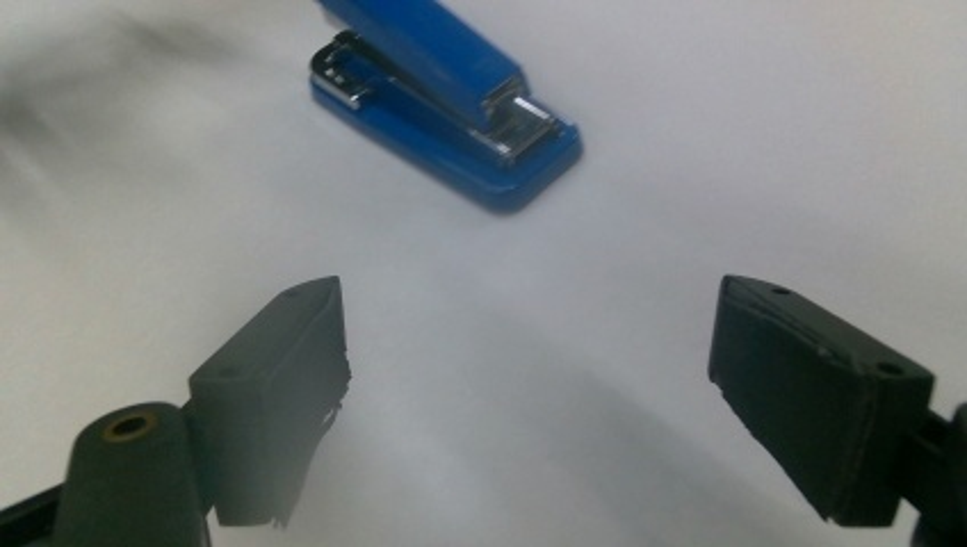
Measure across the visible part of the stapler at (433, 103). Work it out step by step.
Actual size ≈ 5.4 cm
Opposite edges: (401, 154), (477, 34)
Size in the image = √((477 − 401)² + (154 − 34)²) = 142 px
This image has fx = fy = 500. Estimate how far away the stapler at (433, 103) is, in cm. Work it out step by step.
Depth = focal length × actual size / size in the image = 500 × 5.4 / 142 = 19.0 cm
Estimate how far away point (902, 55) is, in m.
0.21
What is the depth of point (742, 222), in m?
0.17
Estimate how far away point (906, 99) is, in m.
0.19
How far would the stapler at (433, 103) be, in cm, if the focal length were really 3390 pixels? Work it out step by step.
Depth = focal length × actual size / size in the image = 3390 × 5.4 / 142 = 128.9 cm
